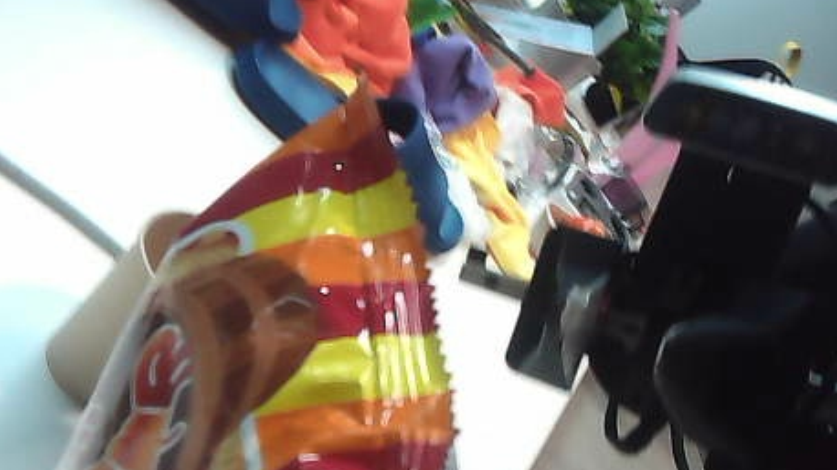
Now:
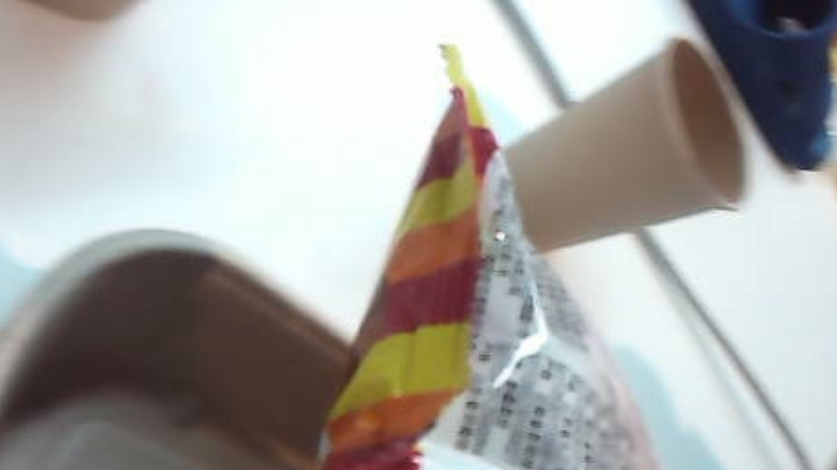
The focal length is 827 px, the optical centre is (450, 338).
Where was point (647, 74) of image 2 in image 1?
[135, 247]
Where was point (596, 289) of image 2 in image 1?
hidden
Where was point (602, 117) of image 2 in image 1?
[114, 288]
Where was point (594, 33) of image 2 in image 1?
[174, 194]
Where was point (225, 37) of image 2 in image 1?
out of view
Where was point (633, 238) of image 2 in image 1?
hidden
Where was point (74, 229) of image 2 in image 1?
out of view
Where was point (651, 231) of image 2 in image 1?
hidden
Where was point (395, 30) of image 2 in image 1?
out of view
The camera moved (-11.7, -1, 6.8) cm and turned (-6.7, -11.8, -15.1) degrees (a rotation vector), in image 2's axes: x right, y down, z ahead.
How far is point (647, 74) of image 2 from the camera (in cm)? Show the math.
Same point in image 1: (135, 247)
Lens distortion: small
With the camera's turn undone = (135, 247) rotated by (6.7, 11.8, 15.1) degrees = (357, 100)
Disparity in x = 357 - 647 = -290 px
Pixels from centre = 357 - 450 = -93 px
Depth = (focal length * move right - pixels from centre * move ahead) / disparity = (827 * (-11.7) - (-93) * 6.8) / (-290) = (-9675.9 - (-632.4)) / (-290) = -9043.5 / (-290) = 31.2 cm
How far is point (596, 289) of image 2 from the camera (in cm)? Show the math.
Same point in image 1: hidden, so can't triangulate
Estimated depth: about 42.8 cm
